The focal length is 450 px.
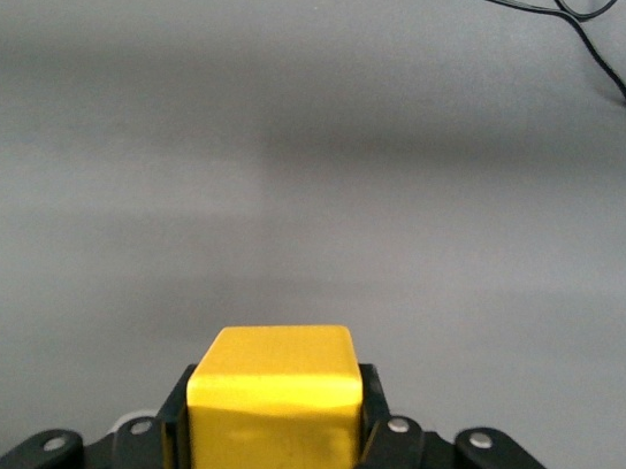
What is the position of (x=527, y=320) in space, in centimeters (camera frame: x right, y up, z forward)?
(19.3, -7.7, 40.4)

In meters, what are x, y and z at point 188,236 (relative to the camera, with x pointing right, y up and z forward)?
(-0.115, -0.002, 0.405)

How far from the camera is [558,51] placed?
14.40 inches

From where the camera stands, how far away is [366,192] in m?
0.391

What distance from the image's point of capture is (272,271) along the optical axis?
1.336ft

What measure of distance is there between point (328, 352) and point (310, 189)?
0.852 feet

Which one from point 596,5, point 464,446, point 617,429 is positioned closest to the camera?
point 464,446

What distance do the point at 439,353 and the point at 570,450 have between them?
158 mm

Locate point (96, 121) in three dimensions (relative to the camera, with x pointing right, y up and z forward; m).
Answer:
(-0.194, 0.102, 0.392)

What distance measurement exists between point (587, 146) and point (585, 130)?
0.53 inches

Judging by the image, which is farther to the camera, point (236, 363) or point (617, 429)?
point (617, 429)

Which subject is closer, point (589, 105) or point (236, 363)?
point (236, 363)

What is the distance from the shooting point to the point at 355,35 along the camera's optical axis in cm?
37.1

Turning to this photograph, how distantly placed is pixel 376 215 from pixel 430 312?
0.102 meters

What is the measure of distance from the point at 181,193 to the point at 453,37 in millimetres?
268

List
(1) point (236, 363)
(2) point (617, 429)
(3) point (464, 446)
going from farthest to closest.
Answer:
(2) point (617, 429) > (1) point (236, 363) > (3) point (464, 446)

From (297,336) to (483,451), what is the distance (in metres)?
0.076

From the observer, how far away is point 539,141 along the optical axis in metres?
0.378

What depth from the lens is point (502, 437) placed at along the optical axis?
0.347ft

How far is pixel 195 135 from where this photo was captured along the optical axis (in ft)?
1.280

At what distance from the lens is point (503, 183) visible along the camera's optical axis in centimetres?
38.5

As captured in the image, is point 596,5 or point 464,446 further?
point 596,5

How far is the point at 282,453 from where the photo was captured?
125 millimetres
